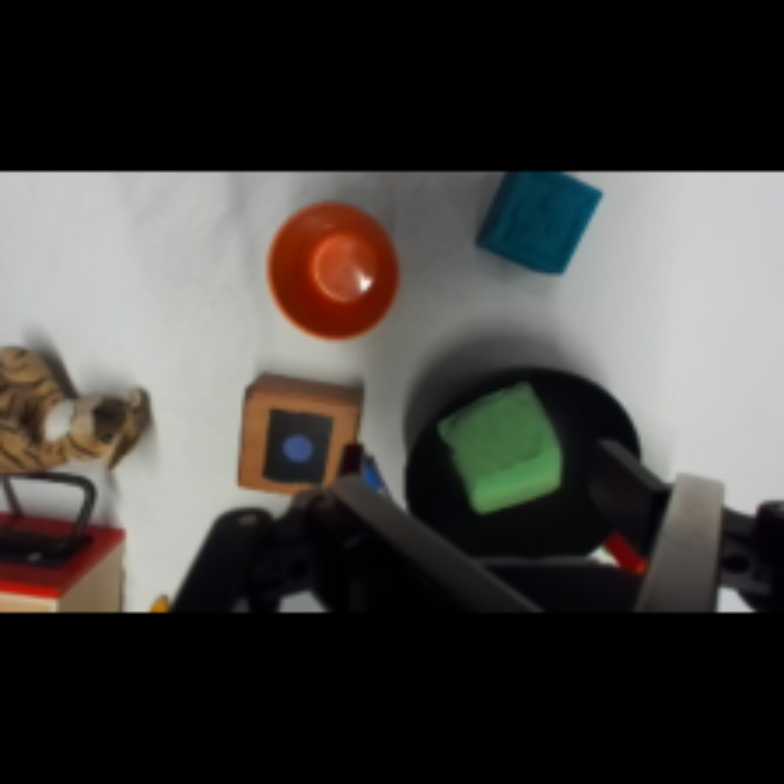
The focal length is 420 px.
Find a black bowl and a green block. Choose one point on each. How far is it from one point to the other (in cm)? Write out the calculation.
Black bowl: pixel (596, 411), depth ~ 31.7 cm
Green block: pixel (502, 449), depth ~ 33.1 cm
Offset in the image plane ~ 7.4 cm
Depth offset = 33.1 - 31.7 = 1.4 cm
Total distance = sqrt(offset in the image plane**2 + depth offset**2) = sqrt(7.4**2 + 1.4**2) = 7.5 cm
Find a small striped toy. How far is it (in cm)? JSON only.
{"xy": [61, 418], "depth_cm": 30.4}
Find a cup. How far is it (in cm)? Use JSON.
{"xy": [334, 271], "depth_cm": 32.4}
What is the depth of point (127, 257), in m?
0.323
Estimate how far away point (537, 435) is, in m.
0.328
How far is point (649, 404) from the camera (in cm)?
36.2
